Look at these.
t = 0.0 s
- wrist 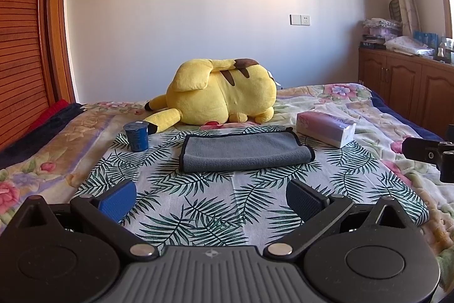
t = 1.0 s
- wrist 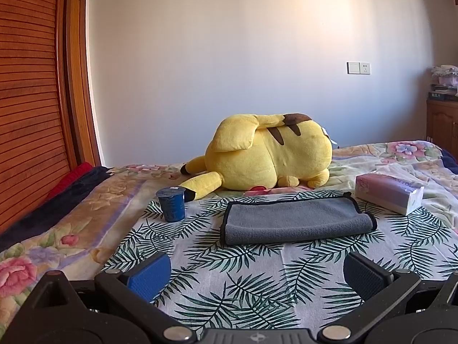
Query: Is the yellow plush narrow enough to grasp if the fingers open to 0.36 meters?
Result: Yes
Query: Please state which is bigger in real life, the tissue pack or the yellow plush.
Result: The yellow plush
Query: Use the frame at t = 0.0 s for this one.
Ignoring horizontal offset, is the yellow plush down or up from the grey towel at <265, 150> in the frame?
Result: Up
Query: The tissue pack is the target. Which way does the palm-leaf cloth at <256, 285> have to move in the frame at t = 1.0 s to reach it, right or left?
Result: Right
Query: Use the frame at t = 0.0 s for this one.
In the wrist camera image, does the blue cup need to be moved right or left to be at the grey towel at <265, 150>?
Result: Right
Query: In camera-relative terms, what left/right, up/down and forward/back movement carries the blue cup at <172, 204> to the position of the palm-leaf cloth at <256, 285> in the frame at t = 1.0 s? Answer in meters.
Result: 0.184 meters to the right; 0.108 meters down; 0.193 meters back
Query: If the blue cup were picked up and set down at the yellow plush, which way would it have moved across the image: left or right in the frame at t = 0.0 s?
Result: Right
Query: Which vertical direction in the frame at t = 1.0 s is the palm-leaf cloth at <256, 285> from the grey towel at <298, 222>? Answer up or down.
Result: Down
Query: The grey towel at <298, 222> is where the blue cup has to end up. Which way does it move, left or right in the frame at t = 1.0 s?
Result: Right
